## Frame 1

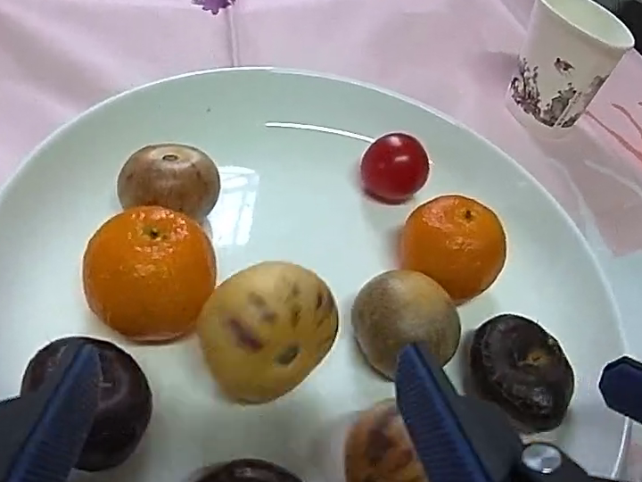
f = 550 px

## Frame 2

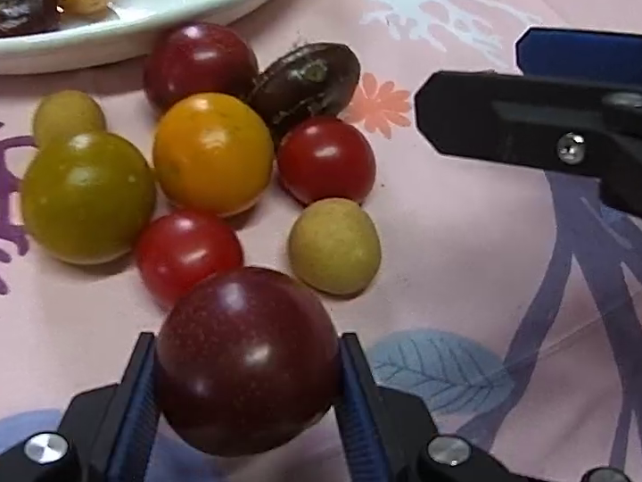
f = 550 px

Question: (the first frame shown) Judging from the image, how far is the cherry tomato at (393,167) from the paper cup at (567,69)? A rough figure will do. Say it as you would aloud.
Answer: Fifteen centimetres.

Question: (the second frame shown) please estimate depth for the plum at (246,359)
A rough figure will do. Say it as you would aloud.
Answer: Ten centimetres.

